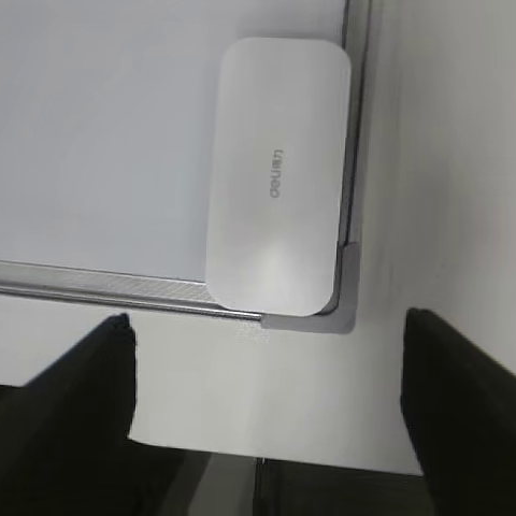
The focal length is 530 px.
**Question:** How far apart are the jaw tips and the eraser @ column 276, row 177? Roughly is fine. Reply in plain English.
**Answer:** That's about 0.15 m.

